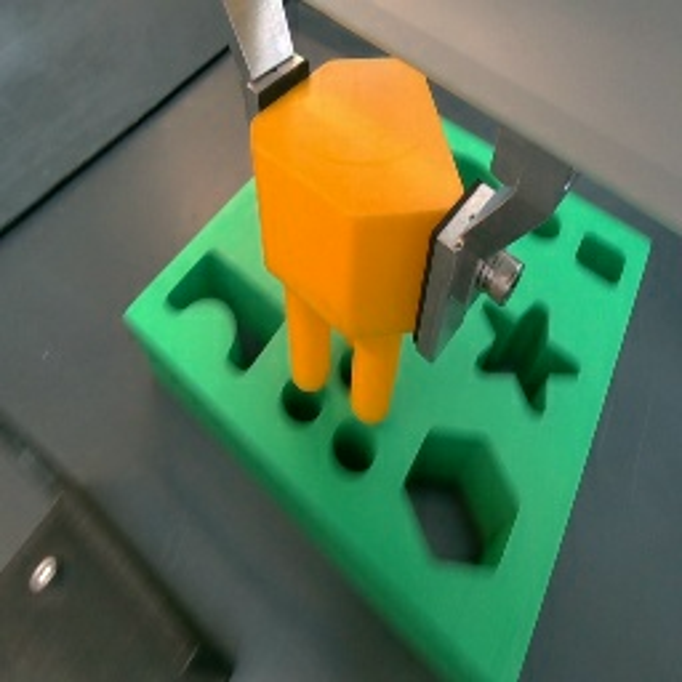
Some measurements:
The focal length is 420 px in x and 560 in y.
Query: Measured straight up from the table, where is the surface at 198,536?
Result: approximately 0.000 m
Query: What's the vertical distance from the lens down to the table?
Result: approximately 0.238 m
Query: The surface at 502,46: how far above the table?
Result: approximately 0.204 m
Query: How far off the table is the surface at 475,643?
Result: approximately 0.050 m
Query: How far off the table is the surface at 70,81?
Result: approximately 0.038 m
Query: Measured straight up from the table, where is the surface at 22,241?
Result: approximately 0.000 m
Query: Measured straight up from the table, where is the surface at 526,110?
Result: approximately 0.199 m
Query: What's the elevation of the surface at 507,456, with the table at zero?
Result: approximately 0.050 m
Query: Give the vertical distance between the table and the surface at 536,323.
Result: approximately 0.041 m
